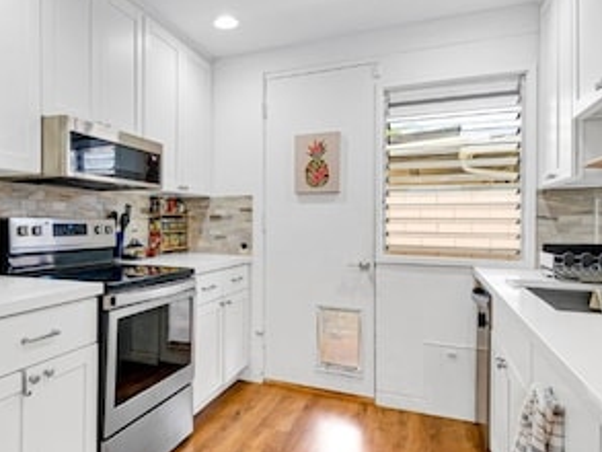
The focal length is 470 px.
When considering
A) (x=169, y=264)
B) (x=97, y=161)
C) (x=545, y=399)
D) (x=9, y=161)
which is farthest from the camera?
(x=169, y=264)

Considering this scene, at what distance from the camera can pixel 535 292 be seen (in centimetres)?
223

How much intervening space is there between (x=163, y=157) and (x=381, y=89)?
4.98 ft

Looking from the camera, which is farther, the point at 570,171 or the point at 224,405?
the point at 224,405

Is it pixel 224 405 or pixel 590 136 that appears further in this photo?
pixel 224 405

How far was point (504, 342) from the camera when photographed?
2133 mm

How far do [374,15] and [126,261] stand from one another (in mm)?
2202

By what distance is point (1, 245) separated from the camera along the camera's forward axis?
78.0 inches

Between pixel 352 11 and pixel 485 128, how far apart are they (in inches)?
43.6

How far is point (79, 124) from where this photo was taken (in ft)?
6.50

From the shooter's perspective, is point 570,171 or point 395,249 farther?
point 395,249

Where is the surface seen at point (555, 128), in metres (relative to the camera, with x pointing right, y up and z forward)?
(1.21, 0.49, 2.68)

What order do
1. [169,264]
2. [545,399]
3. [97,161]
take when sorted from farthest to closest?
[169,264]
[97,161]
[545,399]

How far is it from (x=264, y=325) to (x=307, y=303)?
1.22 ft

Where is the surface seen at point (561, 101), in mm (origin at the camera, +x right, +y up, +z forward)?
(1180, 591, 2559)

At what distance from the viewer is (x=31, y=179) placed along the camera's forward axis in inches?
82.7

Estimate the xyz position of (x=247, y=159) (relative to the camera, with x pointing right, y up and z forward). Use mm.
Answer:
(-457, 507, 3592)

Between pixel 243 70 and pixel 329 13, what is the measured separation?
845 mm

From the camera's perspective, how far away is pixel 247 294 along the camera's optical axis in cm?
350

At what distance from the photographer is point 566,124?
2.49 metres

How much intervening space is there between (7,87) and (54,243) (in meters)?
0.85

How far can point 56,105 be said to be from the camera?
2.01 m

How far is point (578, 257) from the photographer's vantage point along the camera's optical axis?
7.99 ft
